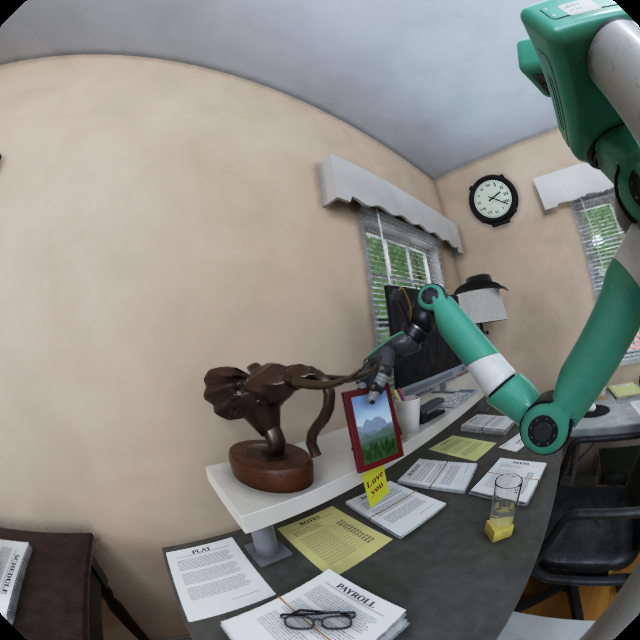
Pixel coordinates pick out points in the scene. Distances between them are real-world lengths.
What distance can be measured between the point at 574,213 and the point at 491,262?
0.81 metres

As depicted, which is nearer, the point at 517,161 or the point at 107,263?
the point at 107,263

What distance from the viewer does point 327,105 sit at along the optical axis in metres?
1.21

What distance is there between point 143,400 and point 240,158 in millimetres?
937

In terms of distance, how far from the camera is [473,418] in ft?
4.24

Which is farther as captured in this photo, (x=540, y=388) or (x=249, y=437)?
(x=540, y=388)

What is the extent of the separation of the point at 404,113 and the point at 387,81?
0.30 meters

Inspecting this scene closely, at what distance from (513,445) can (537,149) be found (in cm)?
209.7

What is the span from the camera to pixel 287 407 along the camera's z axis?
870mm

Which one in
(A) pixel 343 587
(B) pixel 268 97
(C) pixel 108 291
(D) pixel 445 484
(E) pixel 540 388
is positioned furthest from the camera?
(E) pixel 540 388

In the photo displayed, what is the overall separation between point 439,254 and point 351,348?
1.21 meters

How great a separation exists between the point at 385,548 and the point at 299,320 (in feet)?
2.63

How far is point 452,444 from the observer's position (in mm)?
1092

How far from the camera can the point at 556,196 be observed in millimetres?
1130

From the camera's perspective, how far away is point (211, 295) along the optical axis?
0.77 m

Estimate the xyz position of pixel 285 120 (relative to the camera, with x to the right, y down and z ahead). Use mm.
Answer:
(-176, -1018, 1057)

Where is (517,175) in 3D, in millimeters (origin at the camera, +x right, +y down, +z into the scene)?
(1547, -1132, 1413)

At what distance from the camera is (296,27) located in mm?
650

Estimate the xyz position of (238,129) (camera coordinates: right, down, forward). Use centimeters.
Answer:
(-35.3, -82.6, 88.7)

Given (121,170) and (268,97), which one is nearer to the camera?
(121,170)

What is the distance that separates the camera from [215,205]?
2.632 feet

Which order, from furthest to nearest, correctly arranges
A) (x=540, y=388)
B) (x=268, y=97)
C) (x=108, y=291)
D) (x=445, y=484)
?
1. (x=540, y=388)
2. (x=268, y=97)
3. (x=445, y=484)
4. (x=108, y=291)

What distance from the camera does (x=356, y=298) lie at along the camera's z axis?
1.15 m
